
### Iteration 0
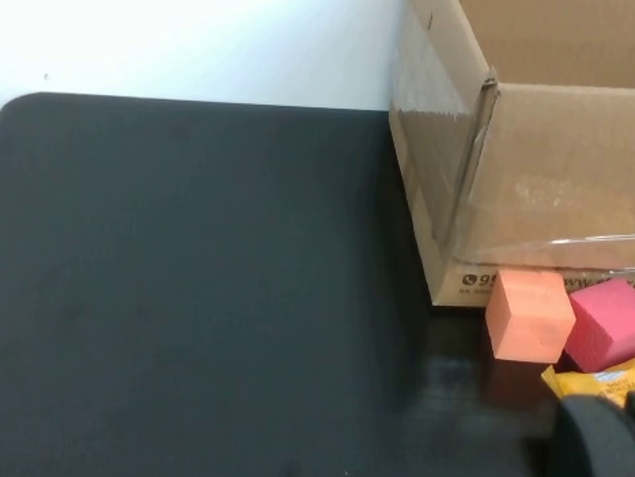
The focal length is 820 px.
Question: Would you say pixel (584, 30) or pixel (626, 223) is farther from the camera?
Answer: pixel (584, 30)

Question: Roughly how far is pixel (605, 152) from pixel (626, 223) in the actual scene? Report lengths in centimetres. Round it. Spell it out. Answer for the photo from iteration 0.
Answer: five centimetres

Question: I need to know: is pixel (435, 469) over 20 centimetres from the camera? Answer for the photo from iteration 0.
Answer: yes


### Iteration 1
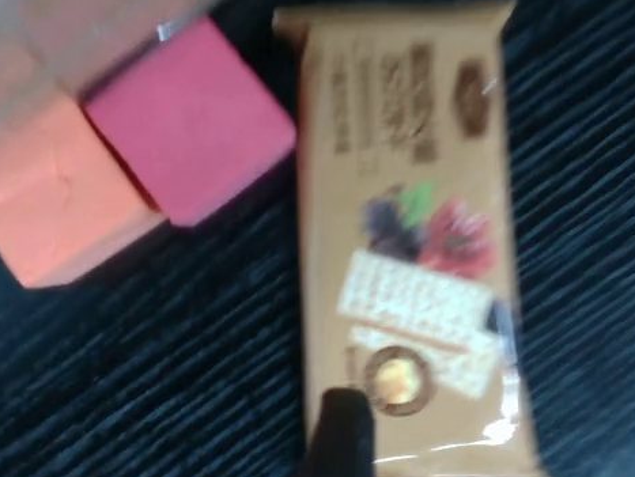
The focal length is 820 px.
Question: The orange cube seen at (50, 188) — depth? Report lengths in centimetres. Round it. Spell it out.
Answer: twenty centimetres


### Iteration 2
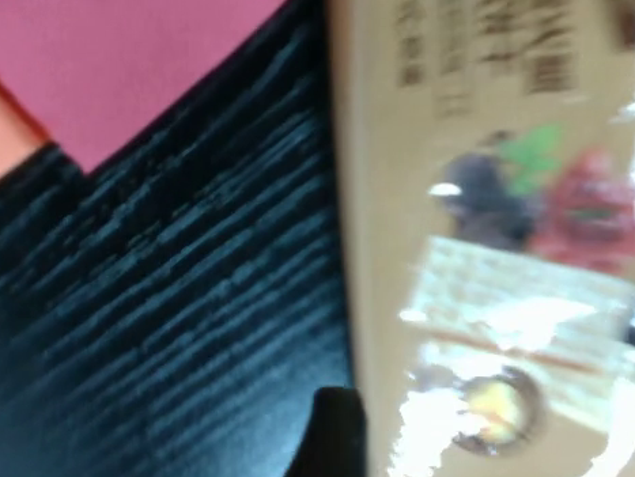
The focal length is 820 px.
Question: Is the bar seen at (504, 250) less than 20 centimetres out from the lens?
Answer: yes

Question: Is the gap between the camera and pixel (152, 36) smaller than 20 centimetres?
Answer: yes

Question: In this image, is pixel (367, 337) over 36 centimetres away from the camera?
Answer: no


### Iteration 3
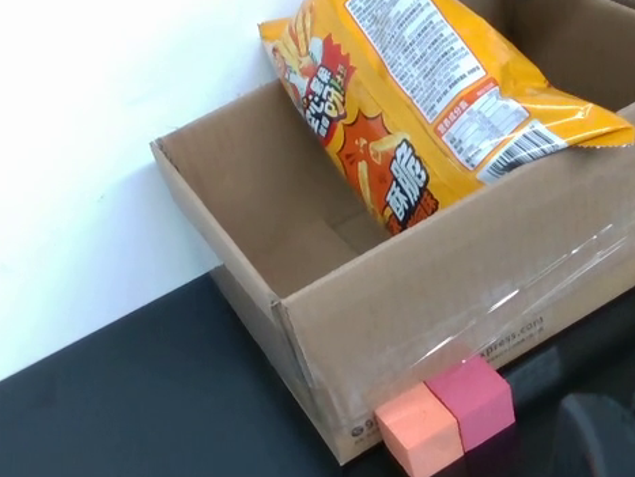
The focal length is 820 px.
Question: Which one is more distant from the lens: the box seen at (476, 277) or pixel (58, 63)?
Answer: pixel (58, 63)

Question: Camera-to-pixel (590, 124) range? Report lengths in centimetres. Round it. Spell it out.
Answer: forty-five centimetres

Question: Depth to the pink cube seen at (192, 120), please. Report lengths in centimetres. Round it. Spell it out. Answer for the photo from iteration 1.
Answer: twenty centimetres

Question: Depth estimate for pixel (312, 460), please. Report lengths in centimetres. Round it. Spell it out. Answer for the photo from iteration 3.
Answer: fifty-two centimetres

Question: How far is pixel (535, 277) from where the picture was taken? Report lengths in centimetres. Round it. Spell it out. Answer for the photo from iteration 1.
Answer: twenty-two centimetres

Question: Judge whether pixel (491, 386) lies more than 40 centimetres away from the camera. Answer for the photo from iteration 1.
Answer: no

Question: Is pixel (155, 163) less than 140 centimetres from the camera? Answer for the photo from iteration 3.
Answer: yes

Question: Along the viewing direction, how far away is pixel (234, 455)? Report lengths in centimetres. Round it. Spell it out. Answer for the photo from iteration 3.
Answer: fifty-four centimetres

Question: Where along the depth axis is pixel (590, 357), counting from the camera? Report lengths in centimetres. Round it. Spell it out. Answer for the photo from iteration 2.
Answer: fifteen centimetres

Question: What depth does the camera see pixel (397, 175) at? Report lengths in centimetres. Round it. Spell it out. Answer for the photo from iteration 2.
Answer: fourteen centimetres

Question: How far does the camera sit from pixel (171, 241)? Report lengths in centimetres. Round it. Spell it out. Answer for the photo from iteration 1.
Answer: twenty-two centimetres

